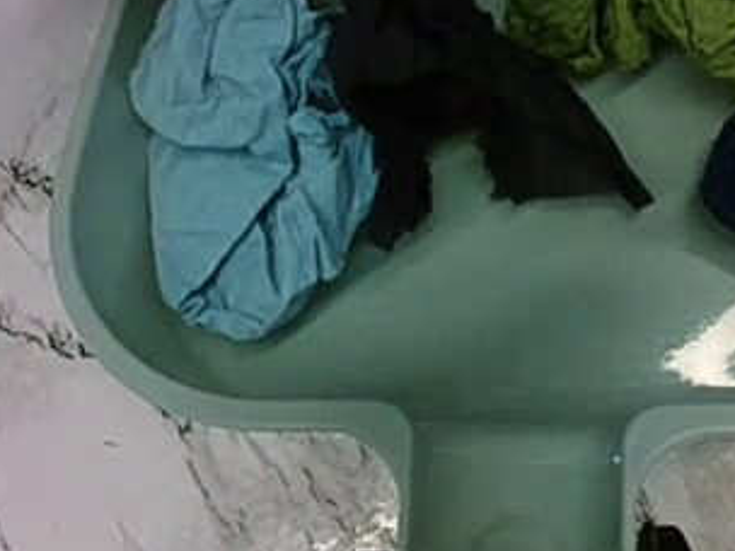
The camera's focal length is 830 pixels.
please estimate depth for point (731, 375) 120 mm
Estimate the distance between the camera and point (404, 375). 133 mm
What's the depth of point (586, 288) in this frame? 129 mm
I want to know how far point (18, 88) is from the camera. 166 mm
How far does point (332, 486) lie from the point of view of this shot? 140 mm
